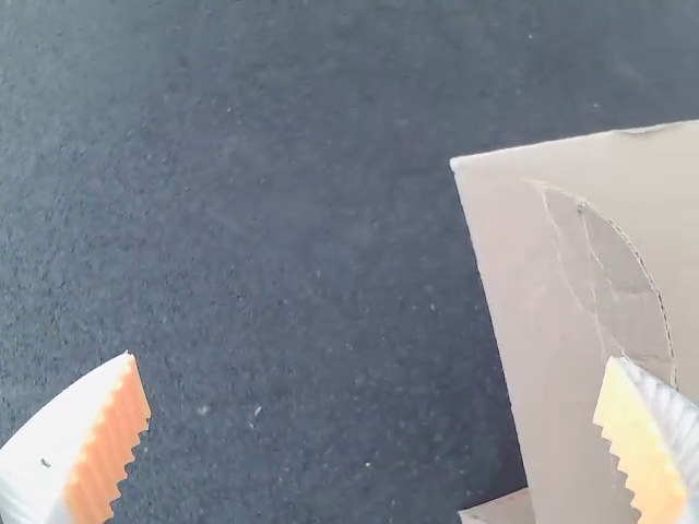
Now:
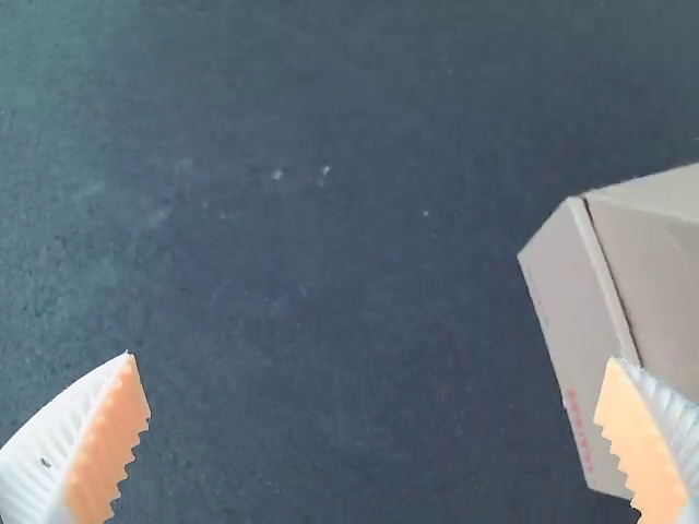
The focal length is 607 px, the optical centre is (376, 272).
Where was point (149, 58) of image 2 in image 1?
[60, 230]
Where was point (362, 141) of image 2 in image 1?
[297, 372]
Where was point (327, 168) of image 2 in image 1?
[257, 405]
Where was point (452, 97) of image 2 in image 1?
[408, 315]
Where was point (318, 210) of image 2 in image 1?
[247, 453]
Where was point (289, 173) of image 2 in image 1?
[215, 406]
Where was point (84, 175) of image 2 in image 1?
[0, 370]
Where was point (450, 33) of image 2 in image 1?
[413, 222]
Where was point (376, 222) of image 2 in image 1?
[311, 471]
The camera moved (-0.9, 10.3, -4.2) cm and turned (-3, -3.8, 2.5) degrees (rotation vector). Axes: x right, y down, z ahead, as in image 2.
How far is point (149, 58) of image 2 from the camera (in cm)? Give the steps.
In image 1: (60, 230)
Lens distortion: too large to triangulate
Estimated depth ~ 32.9 cm
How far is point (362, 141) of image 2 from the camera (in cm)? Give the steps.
In image 1: (297, 372)
Lens distortion: small
Corrected for the turn = (297, 372) rotated by (3, 3.8, -2.5) degrees = (342, 342)
Disparity in y = 342 - 141 = 201 px
Pixels from centre = 342 - 272 = 70 px
Depth = (focal length * move down - pixels from centre * move ahead) / disparity = (607 * 10.3 - 70 * (-4.2)) / 201 = (6252.1 - (-294)) / 201 = 6546.1 / 201 = 32.6 cm
